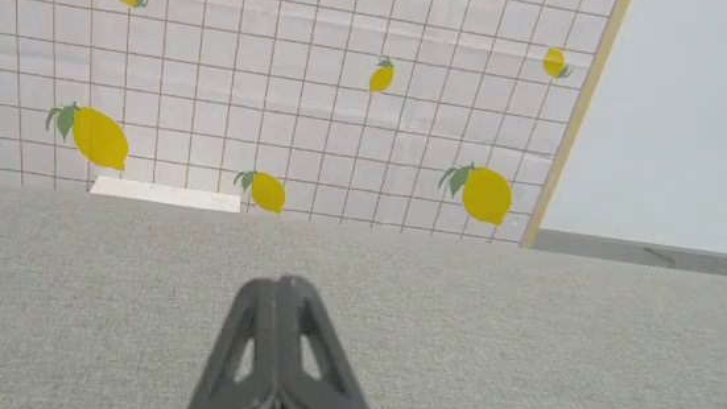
Q1. Camera distance of point (633, 228)?
A1. 1327 millimeters

Q2. I want to know how far point (186, 300) is from the camera.
A2. 338 millimeters

Q3. Which has the larger distance to the camera, point (623, 66) or point (294, 139)?
A3. point (623, 66)

Q4. Judging by depth only, is point (454, 149) nearer to the viewer than point (388, 343)? Write 1 for yes and 0 for no.
A4. 0

Q5. the camera and point (680, 132) less than 2000 millimeters apart? Write 1 for yes and 0 for no.
A5. 1

